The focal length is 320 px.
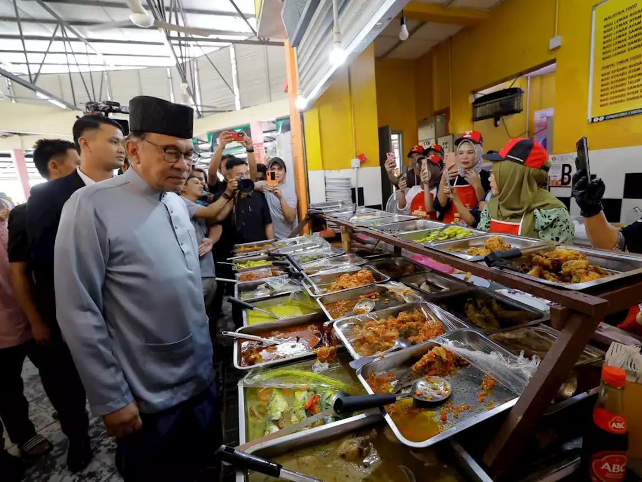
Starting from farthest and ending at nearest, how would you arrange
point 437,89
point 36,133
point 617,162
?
point 36,133, point 437,89, point 617,162

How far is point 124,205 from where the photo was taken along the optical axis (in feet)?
5.42

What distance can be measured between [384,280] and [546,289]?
1.58 m

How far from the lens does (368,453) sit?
126cm

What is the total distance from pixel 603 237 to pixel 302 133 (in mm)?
4678

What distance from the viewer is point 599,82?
3.50m

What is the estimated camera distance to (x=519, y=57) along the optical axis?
184 inches

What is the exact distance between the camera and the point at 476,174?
3888 millimetres

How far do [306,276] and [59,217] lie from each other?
1.83 meters

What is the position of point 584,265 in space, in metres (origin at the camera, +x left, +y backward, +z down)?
(-1.07, -1.25, 0.10)

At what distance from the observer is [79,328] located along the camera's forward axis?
146 centimetres

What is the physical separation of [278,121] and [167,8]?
125 inches

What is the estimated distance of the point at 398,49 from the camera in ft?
22.1

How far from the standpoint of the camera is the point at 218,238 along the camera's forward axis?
411 centimetres

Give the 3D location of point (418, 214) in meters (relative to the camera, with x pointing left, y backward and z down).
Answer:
(-1.38, -4.44, -0.37)

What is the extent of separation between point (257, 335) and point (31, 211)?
1710mm

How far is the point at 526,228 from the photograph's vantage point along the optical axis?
8.47ft

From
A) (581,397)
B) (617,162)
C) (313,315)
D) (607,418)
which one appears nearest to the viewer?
(607,418)

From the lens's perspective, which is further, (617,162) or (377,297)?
(617,162)

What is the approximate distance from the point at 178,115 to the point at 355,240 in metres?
2.91

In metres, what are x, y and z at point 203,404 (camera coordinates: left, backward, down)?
(0.69, -1.92, 0.97)

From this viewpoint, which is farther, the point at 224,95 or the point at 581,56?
the point at 224,95

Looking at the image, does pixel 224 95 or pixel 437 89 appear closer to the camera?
pixel 437 89
